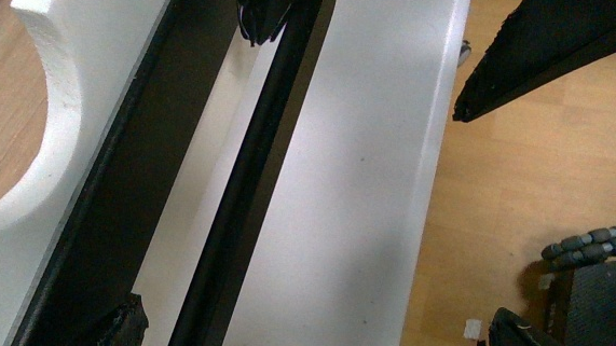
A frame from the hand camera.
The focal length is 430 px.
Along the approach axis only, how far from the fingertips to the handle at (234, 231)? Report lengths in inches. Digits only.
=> 0.4
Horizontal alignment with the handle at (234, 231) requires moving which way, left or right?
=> left
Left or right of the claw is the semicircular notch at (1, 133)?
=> left
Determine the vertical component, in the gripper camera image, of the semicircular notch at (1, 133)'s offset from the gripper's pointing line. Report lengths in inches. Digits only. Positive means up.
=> +0.2
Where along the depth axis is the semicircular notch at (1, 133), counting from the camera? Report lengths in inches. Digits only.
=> 7.6
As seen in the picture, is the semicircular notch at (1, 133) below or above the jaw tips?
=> above
